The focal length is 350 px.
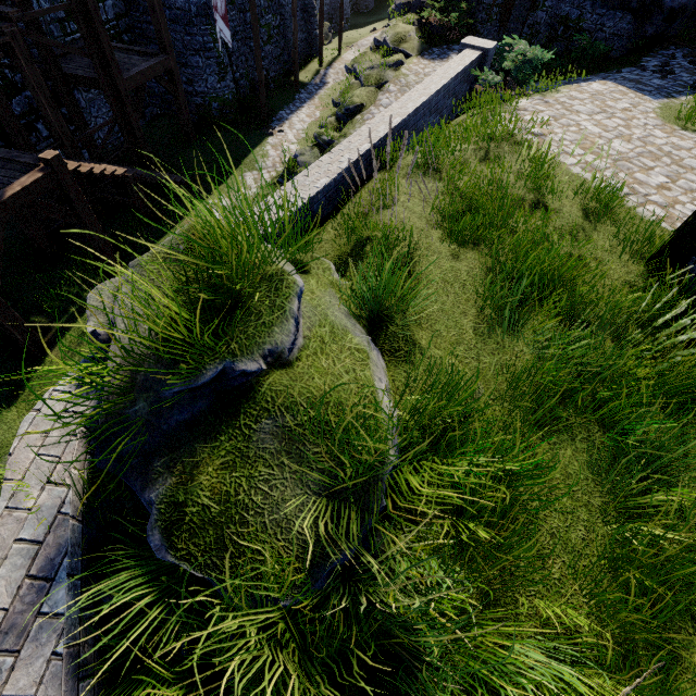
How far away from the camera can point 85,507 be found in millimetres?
2689

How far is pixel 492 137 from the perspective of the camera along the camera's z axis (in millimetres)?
6465

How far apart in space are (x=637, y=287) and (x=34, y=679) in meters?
6.43

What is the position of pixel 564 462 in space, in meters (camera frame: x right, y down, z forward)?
(1.82, 0.96, 2.92)

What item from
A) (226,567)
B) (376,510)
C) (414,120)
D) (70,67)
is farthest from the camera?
(70,67)

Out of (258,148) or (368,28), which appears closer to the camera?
(258,148)

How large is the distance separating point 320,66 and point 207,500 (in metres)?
26.4

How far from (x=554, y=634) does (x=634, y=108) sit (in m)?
11.4

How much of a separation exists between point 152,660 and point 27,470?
1.63 meters

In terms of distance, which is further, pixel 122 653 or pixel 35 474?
pixel 35 474

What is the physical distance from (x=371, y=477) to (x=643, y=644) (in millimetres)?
2019

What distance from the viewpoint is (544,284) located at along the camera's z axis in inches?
168

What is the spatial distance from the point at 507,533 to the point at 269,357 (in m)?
1.96

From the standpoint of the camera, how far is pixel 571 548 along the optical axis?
2.54 m

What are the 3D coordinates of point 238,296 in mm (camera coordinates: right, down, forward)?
(-832, -393, 2648)

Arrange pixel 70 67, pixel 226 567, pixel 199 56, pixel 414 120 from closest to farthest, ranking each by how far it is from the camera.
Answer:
pixel 226 567 < pixel 414 120 < pixel 70 67 < pixel 199 56

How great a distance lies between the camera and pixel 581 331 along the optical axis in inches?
137

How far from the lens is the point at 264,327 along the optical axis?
2.50 m

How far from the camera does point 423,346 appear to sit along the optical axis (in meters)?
3.46

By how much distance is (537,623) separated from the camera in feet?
7.39

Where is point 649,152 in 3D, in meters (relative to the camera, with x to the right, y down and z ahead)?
(6.02, -3.90, 6.95)

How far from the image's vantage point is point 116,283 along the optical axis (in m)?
3.33

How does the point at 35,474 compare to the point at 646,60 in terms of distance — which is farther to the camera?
the point at 646,60
